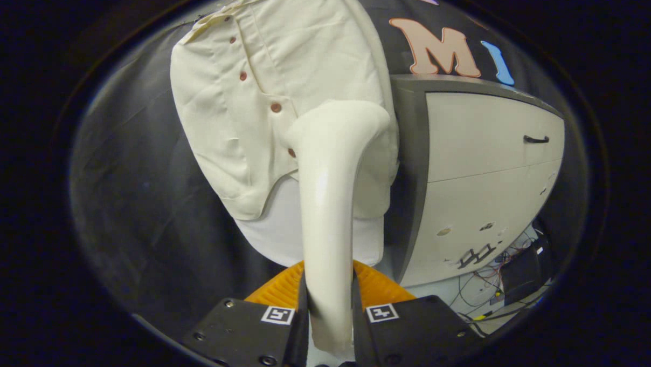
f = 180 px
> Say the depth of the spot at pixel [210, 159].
28.2 cm
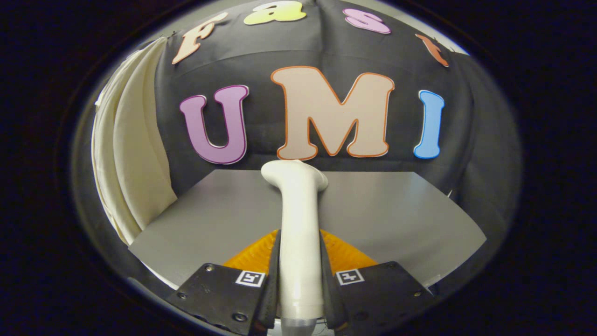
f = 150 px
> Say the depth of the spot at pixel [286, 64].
32.4 cm
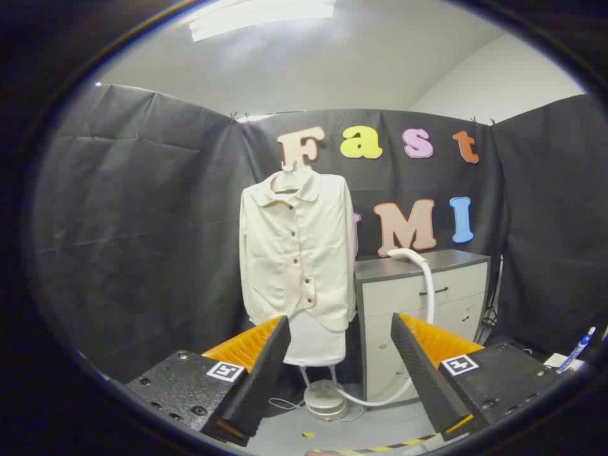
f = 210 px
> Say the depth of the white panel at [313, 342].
63.6 cm
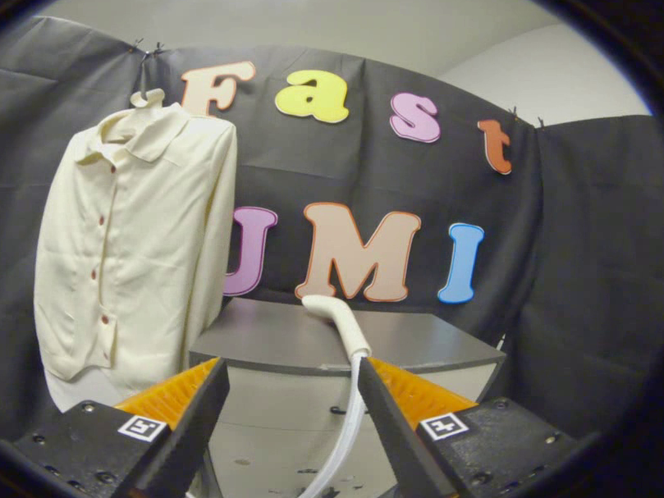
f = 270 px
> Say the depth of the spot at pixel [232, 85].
65.3 cm
